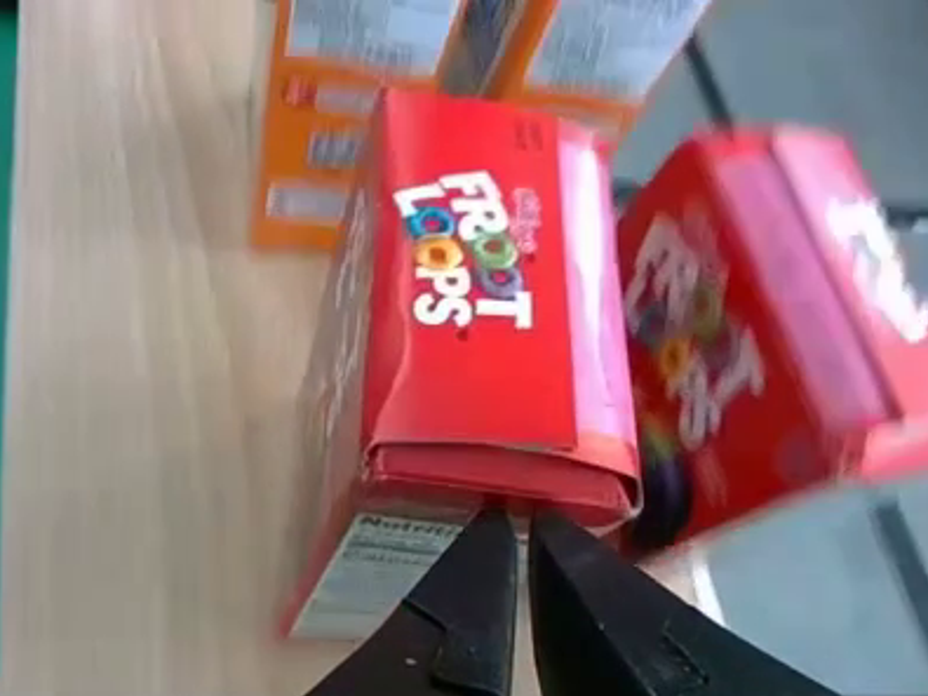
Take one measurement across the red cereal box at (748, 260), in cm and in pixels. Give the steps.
Real size ≈ 7.0 cm
Edges: (713, 131), (811, 490)
Size in the image = √((811 - 713)² + (490 - 131)²) = 372 px
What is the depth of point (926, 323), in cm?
13.8
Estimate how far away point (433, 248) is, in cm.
11.9
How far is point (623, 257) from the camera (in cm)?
17.0
